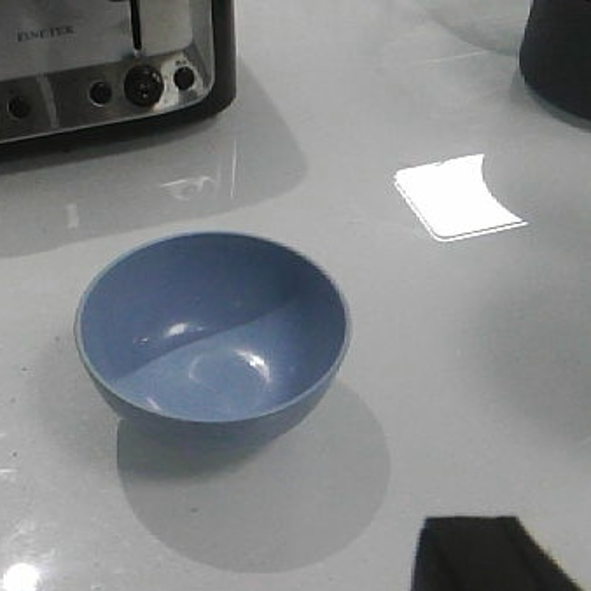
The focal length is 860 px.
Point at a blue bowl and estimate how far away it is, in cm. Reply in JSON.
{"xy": [214, 334], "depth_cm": 47.9}
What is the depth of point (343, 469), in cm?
42.2
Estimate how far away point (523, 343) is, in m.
0.475
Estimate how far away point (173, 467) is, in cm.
42.9
